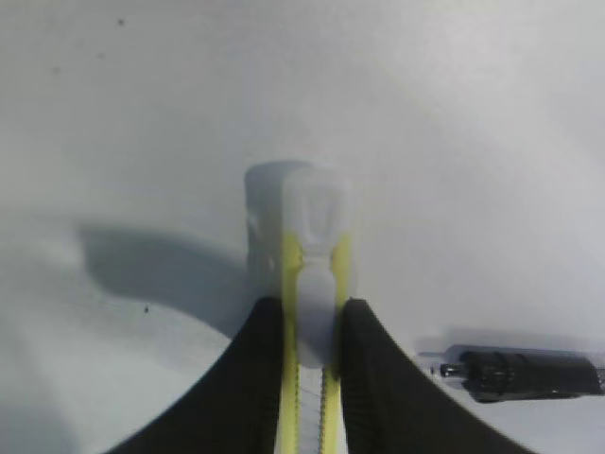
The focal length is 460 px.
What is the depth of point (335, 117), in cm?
10.4
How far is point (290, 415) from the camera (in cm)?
12.8
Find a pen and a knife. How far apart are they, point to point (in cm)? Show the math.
Pen: at (529, 374), depth: about 13.7 cm
Knife: at (307, 246), depth: about 11.1 cm
Difference in the image plane: about 7.6 cm
Depth difference = 13.7 - 11.1 = 2.6 cm
Straight-line distance = sqrt(difference in the image plane^2 + depth difference^2) = sqrt(7.6^2 + 2.6^2) = 8.0 cm
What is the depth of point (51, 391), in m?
0.113
